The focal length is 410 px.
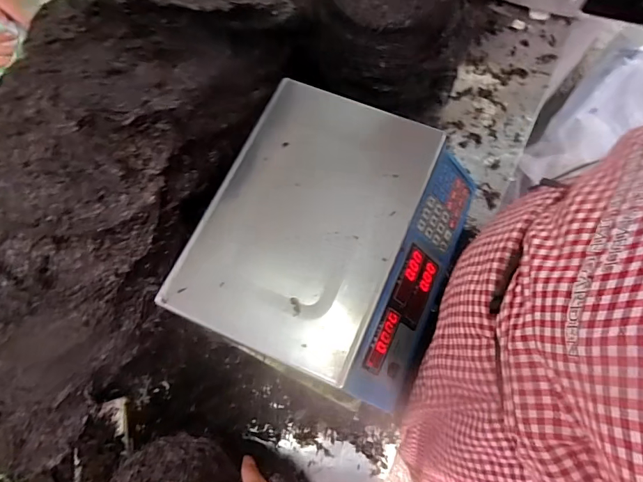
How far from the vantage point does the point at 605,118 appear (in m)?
1.182

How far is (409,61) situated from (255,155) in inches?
10.94

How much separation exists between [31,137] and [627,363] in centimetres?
52.0

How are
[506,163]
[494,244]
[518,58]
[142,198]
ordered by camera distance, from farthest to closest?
[518,58], [506,163], [142,198], [494,244]

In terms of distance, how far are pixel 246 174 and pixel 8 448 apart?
463 millimetres

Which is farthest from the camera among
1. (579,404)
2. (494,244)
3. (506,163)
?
(506,163)

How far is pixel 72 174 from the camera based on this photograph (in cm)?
40.2

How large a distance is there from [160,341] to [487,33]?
830 mm

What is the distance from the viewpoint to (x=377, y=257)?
1.512ft

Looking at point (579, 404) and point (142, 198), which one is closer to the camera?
point (579, 404)

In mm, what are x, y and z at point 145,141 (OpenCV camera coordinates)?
(-180, -103, 421)

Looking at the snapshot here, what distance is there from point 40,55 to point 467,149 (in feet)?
2.074

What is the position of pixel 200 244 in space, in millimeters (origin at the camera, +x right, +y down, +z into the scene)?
(-142, 4, 480)

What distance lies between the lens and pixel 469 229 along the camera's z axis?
669 millimetres

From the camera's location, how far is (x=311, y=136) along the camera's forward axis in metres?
0.525

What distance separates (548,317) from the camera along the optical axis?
0.756 feet

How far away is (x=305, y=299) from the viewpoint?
449 millimetres

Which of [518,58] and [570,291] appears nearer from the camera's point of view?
[570,291]

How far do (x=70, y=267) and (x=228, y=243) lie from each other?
16.8 cm

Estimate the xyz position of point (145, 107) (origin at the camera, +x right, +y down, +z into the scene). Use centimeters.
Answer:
(-17.2, -13.1, 40.1)

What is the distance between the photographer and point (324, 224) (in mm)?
480

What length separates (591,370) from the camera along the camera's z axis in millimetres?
192

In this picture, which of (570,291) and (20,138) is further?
(20,138)
